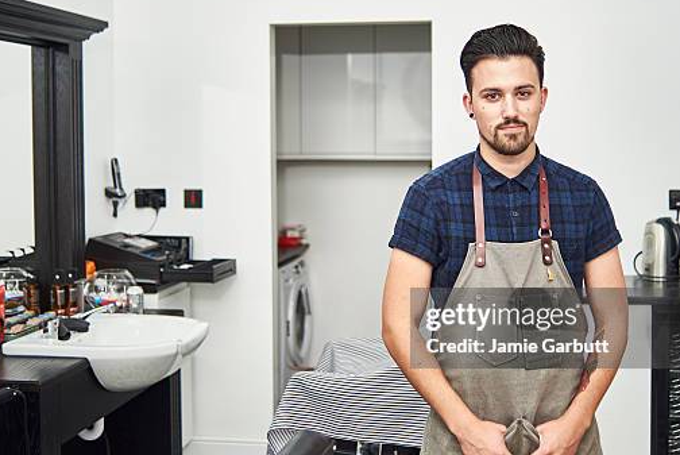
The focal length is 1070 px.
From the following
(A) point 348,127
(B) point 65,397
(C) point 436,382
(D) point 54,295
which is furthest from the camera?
(A) point 348,127

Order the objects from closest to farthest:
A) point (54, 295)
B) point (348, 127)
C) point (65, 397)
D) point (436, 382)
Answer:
point (436, 382) < point (65, 397) < point (54, 295) < point (348, 127)

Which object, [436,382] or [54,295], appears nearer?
[436,382]

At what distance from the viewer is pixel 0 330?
3.49 meters

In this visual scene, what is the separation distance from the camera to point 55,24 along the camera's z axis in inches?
155

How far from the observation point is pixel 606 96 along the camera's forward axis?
4.49 m

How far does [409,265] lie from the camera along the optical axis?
2209 mm

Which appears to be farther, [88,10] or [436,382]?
[88,10]

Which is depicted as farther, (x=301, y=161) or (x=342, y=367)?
(x=301, y=161)

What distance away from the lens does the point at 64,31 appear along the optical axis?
4006mm

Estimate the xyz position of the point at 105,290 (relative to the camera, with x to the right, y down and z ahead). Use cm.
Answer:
(-89, 24, 408)

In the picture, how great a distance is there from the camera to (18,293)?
374 cm

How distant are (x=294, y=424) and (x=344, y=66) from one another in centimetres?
312

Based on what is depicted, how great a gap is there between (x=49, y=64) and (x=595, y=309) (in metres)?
2.55

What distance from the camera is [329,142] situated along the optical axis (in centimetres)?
596

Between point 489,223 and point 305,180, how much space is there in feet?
13.9

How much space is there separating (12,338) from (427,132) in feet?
9.65

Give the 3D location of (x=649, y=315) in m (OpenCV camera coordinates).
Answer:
(1.20, 0.34, 4.14)

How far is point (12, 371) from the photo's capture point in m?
3.15

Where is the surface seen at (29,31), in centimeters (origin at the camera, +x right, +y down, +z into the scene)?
(-109, -69, 376)

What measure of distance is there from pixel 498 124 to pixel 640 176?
2502 millimetres

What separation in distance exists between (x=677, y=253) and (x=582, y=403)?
2.29 m

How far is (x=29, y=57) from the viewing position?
3.94 m
